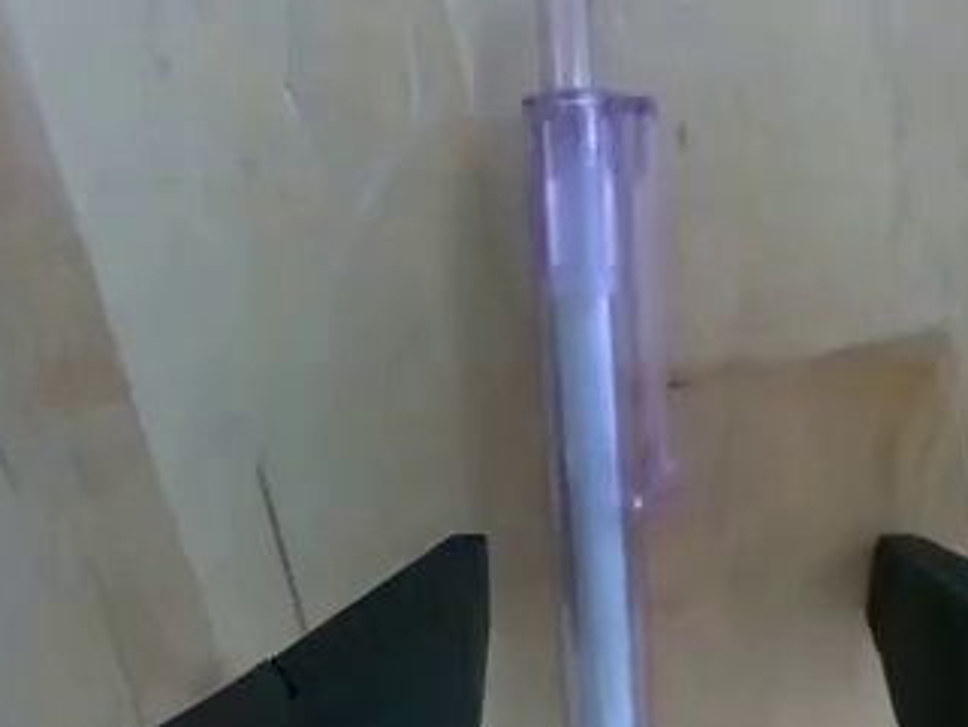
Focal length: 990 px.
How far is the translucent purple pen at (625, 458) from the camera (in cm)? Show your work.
Real size ≈ 1.2 cm
Endpoints: (556, 461), (668, 457)
Apparent size = sqrt((668 - 556)^2 + (461 - 457)^2) = 112 px
Distance from the camera = focal length * real size / apparent size = 990 * 1.2 / 112 = 10.6 cm
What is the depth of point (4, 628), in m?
0.116
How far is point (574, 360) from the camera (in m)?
0.101
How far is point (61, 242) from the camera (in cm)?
10.7
